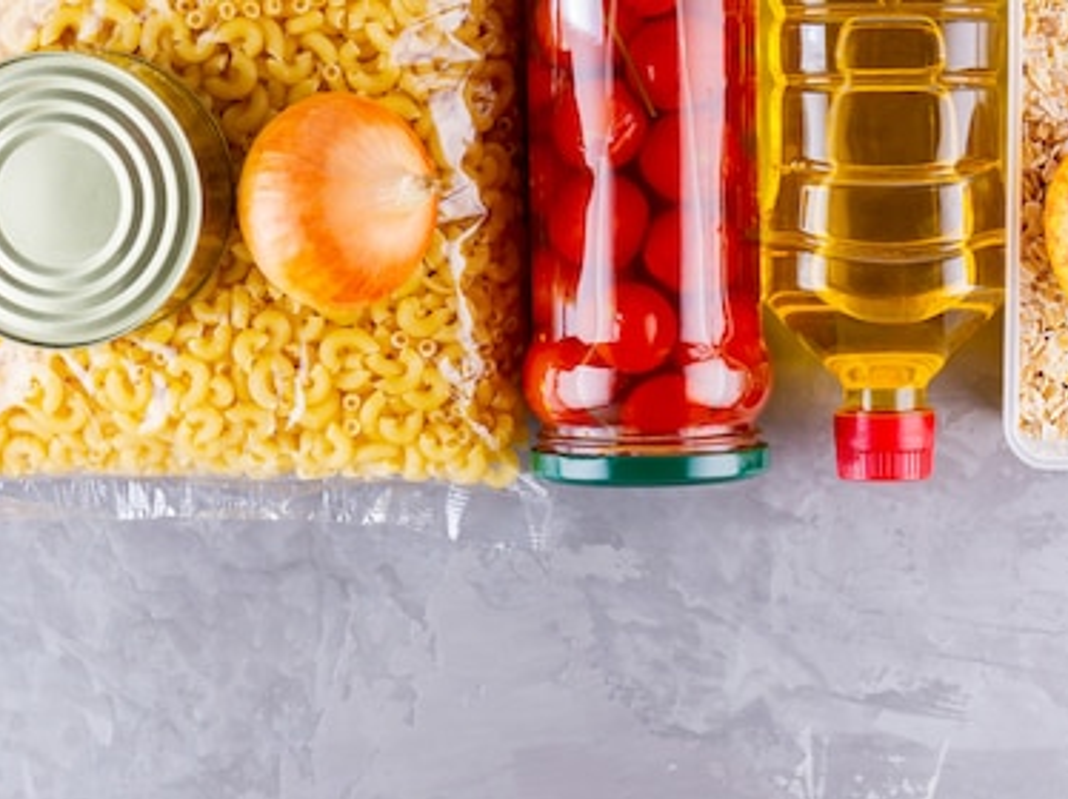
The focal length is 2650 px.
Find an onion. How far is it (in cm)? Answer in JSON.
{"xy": [338, 201], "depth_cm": 71.3}
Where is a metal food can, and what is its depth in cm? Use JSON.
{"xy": [72, 198], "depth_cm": 72.5}
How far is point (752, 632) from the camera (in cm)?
80.9
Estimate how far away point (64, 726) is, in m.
0.828
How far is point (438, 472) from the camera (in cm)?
76.6
